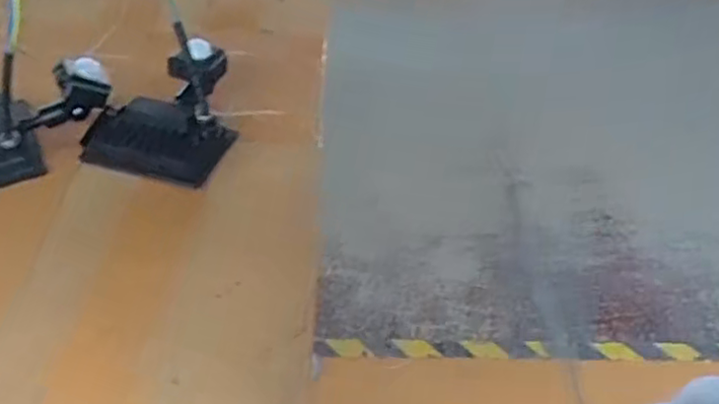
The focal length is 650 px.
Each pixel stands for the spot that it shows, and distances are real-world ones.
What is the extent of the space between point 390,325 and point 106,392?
1.081m

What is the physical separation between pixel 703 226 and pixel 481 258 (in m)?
0.671

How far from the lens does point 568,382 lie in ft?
4.571

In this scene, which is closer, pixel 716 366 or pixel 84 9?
pixel 84 9

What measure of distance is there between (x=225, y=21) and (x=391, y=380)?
2.894ft

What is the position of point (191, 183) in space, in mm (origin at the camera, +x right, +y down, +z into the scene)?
(-134, -15, 522)

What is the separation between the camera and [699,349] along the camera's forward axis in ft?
4.656

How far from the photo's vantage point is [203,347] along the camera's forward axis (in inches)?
16.15

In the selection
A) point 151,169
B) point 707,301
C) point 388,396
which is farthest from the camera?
point 707,301

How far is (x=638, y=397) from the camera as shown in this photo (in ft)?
4.578

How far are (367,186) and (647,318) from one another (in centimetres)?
74.0

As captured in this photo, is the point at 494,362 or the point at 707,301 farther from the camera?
the point at 707,301

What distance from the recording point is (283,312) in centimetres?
43.2

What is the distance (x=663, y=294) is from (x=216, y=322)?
4.604 feet

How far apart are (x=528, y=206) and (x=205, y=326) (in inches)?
56.06

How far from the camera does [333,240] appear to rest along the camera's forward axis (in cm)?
164.4

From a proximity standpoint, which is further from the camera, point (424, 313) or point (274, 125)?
point (424, 313)

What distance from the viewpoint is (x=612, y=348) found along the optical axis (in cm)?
142.3

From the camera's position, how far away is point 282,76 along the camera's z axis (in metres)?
0.732

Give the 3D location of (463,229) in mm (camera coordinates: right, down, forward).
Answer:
(263, 68, 1640)

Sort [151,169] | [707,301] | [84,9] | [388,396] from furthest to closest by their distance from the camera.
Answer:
[707,301] → [388,396] → [84,9] → [151,169]

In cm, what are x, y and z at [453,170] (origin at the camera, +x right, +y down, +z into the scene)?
(23.7, -7.9, 163.0)

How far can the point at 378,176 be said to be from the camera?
64.98 inches
